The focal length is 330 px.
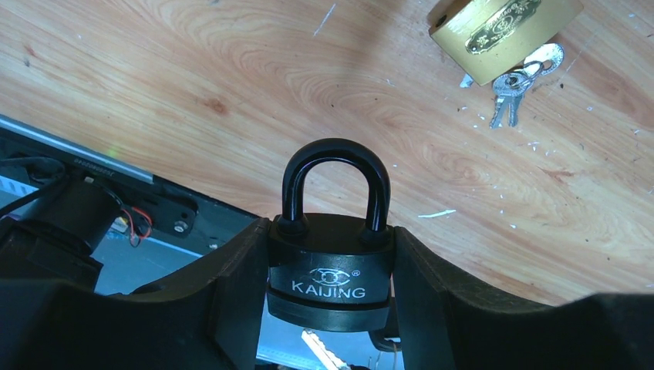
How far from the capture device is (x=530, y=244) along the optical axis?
32.4 cm

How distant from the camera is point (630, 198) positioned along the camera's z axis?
26.1cm

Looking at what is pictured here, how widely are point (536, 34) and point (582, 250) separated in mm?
250

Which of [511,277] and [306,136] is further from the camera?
[511,277]

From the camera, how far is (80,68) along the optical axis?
236mm

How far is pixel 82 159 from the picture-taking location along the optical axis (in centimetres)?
31.1

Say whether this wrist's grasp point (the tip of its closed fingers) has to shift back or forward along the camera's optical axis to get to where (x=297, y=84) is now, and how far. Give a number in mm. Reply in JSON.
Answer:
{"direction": "forward", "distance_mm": 73}

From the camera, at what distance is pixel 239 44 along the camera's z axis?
0.206m

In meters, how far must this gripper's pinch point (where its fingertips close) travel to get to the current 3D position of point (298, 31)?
0.122

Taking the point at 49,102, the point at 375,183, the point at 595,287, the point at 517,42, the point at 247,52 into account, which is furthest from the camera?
the point at 595,287

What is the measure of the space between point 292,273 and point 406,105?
0.467 feet

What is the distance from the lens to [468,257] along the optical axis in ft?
1.164

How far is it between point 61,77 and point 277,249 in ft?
0.774

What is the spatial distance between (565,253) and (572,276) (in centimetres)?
4.9

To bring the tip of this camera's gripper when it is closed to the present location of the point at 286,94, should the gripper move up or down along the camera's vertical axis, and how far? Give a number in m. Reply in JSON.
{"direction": "up", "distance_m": 0.083}

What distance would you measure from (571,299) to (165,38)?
0.492 metres

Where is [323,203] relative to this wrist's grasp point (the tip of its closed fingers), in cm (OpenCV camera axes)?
(-0.8, -0.4, 16.8)

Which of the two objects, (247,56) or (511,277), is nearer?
(247,56)

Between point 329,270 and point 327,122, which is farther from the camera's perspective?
point 327,122

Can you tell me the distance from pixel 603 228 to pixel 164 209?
1.387 ft

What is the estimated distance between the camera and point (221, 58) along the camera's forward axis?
21.5 centimetres

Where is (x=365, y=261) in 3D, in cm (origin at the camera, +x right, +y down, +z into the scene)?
(1.3, 2.9, 13.0)

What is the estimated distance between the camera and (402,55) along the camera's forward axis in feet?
0.651

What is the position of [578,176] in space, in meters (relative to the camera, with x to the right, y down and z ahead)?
(0.187, -0.009, 0.251)

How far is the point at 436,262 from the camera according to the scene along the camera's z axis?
9.8 centimetres

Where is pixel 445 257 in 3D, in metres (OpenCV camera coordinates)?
(0.122, 0.074, 0.361)

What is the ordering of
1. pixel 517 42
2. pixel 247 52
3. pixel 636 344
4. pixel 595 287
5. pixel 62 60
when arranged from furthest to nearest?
pixel 595 287 → pixel 62 60 → pixel 247 52 → pixel 517 42 → pixel 636 344
